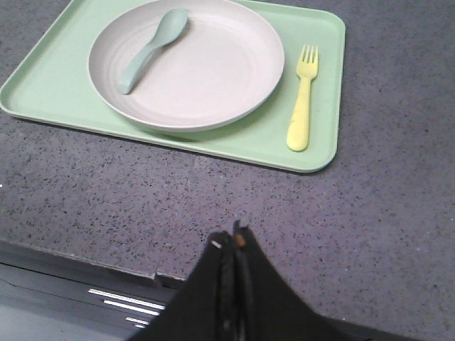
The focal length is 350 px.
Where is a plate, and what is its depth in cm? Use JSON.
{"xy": [207, 79], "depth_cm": 41.4}
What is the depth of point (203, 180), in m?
0.347
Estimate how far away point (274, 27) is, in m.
0.471
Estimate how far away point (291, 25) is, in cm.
47.2
